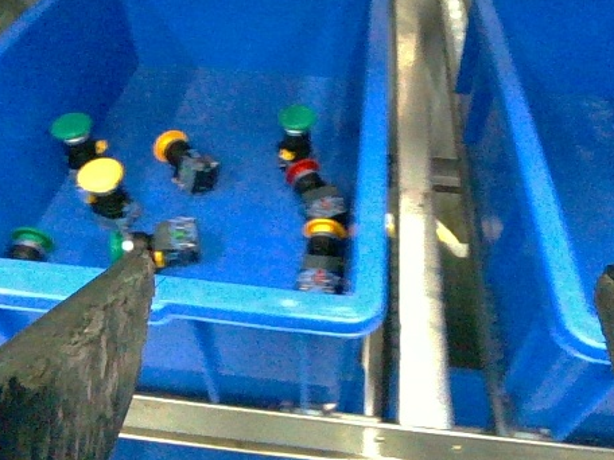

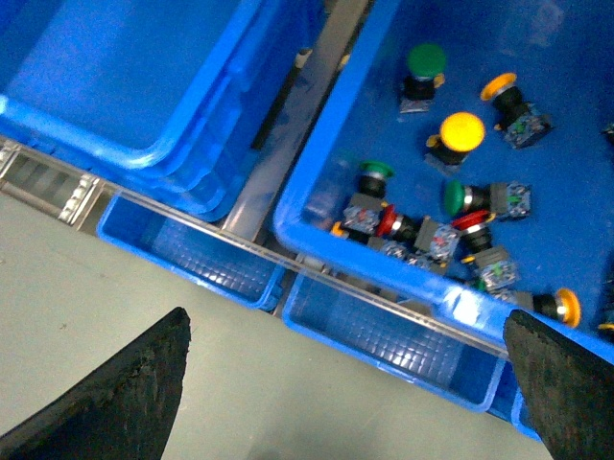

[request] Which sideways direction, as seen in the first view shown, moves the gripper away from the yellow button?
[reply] Right
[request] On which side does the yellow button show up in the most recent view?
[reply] Right
